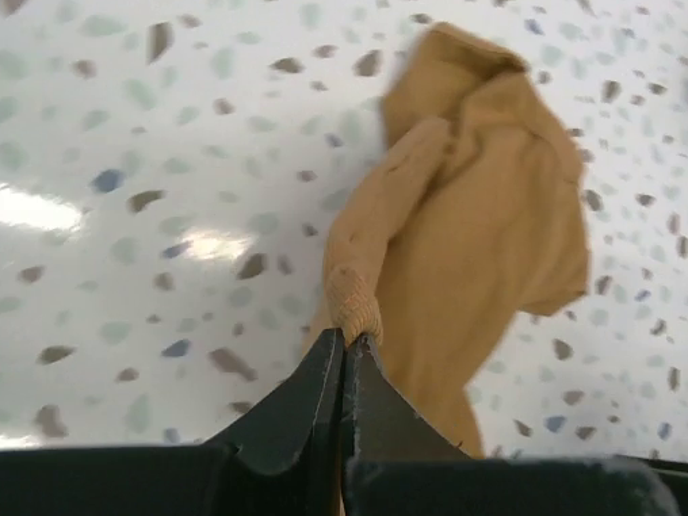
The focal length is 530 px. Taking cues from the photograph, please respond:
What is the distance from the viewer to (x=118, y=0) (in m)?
0.317

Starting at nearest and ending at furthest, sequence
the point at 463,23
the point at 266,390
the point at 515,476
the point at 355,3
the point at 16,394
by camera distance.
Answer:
the point at 515,476
the point at 16,394
the point at 266,390
the point at 355,3
the point at 463,23

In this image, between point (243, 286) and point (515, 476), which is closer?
point (515, 476)

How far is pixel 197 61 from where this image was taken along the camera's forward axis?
32.9 cm

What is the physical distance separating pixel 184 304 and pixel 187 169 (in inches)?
3.15

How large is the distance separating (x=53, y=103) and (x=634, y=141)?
444 mm

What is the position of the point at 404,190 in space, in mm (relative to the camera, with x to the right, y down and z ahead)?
(36, -40, 310)

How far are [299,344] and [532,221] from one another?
0.592 feet

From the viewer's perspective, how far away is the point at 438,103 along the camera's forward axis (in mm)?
371

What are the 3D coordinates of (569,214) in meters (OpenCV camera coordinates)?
(0.164, -0.031, 0.374)

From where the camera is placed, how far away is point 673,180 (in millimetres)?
463

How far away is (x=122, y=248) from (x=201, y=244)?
0.141 feet

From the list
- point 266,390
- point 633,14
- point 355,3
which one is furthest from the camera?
point 633,14

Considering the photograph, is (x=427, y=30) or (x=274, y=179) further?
(x=427, y=30)

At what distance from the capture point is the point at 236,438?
79 mm

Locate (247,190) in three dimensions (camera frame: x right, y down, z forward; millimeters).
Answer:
(-60, -42, 333)

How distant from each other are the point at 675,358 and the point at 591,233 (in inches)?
5.56

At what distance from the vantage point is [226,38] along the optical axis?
0.336 m

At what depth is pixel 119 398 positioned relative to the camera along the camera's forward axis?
299 mm

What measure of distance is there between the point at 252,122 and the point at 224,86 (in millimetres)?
28

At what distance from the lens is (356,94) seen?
1.192 feet

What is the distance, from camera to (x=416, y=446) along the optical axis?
0.075 meters

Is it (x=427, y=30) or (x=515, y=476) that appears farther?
(x=427, y=30)
